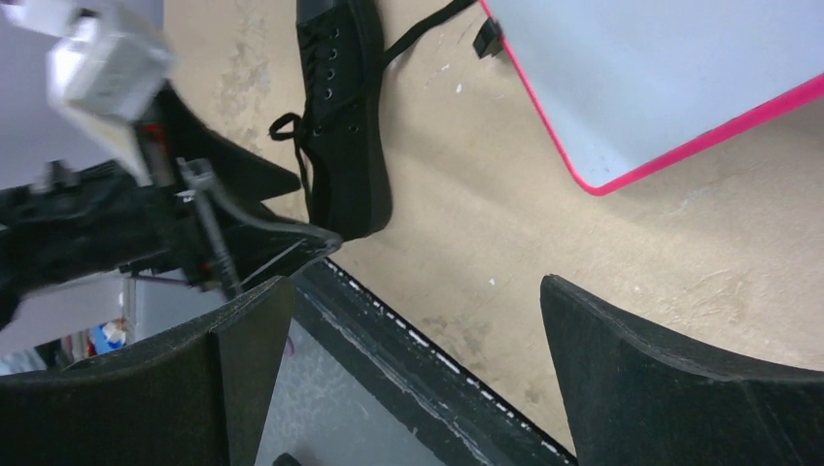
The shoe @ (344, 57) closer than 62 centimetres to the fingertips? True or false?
true
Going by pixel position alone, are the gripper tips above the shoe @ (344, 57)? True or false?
false
